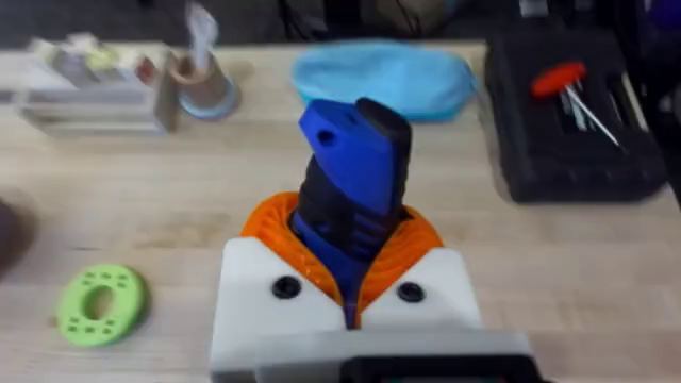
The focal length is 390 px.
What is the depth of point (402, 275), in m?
0.141
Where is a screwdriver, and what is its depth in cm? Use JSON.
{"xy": [557, 80], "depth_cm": 46.9}
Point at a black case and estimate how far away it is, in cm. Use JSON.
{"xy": [564, 165], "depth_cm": 44.3}
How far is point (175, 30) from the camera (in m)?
1.846
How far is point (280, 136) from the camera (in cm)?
53.6
